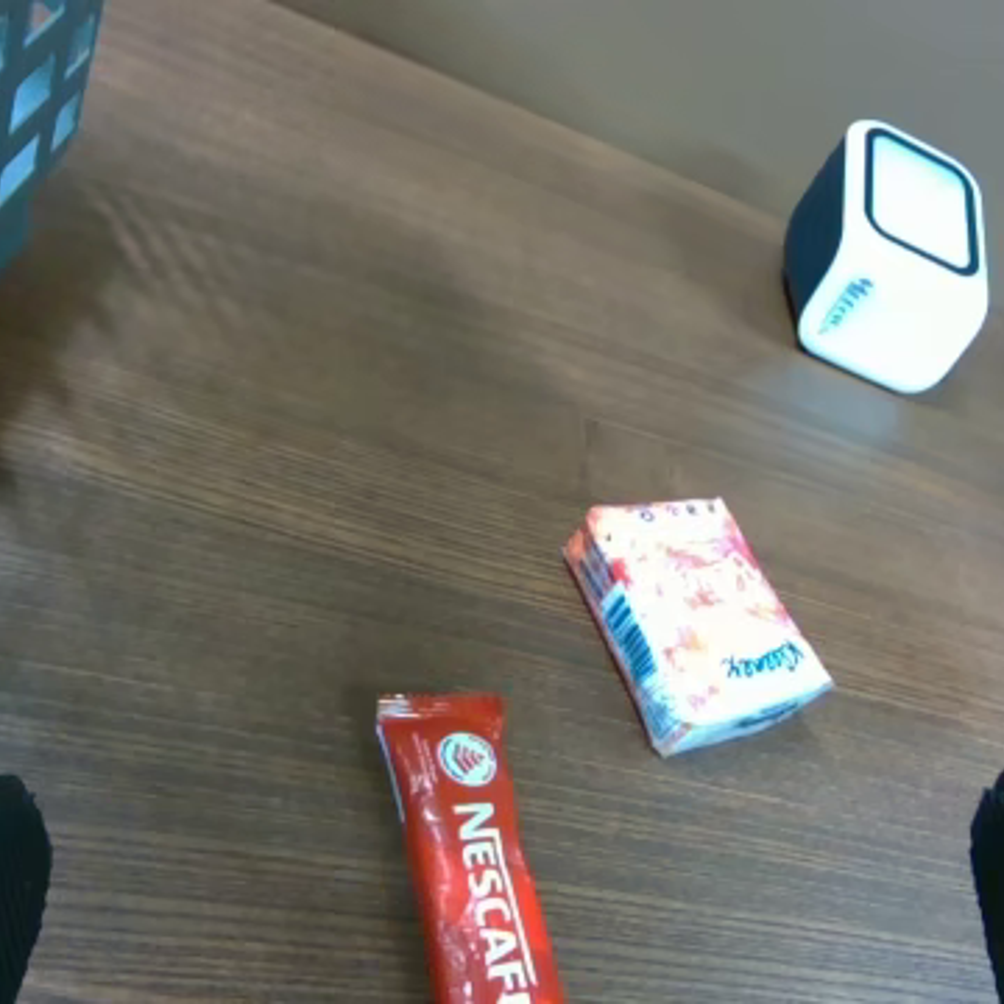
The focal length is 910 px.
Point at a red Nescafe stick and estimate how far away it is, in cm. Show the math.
Location: (467, 896)
Endpoints: (411, 862), (518, 839)
Size in the image = √((518 - 411)² + (862 - 839)²) = 109 px
Physical size ≈ 2.5 cm
Depth = focal length · physical size / size in the image = 910 · 2.5 / 109 = 20.9 cm
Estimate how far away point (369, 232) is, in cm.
38.2
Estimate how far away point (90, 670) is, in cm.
20.9
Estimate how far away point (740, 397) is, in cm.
41.3
